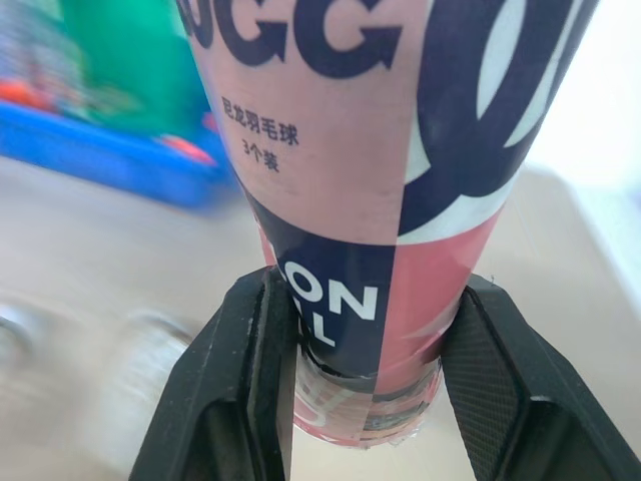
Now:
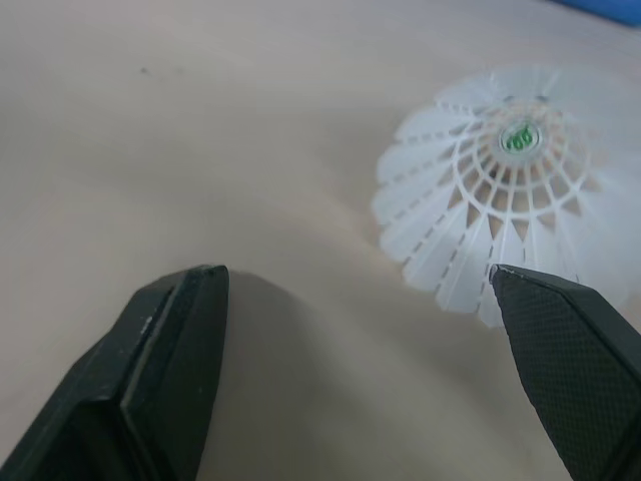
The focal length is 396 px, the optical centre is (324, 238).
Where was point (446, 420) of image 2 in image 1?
out of view
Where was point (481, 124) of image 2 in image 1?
out of view
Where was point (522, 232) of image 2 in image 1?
out of view
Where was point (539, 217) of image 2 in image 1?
out of view
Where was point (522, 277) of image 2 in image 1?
on the gripper
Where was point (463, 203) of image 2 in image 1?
out of view
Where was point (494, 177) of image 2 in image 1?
out of view
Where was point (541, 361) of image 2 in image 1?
on the gripper
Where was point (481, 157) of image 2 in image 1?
out of view
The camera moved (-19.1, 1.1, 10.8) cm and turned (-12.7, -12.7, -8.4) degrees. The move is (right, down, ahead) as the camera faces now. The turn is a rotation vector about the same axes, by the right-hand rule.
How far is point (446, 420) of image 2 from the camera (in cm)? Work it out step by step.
In image 1: out of view, so can't triangulate
Depth by eye ≈ 8.6 cm
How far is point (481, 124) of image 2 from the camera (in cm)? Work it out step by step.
In image 1: out of view, so can't triangulate
Depth by eye ≈ 13.2 cm
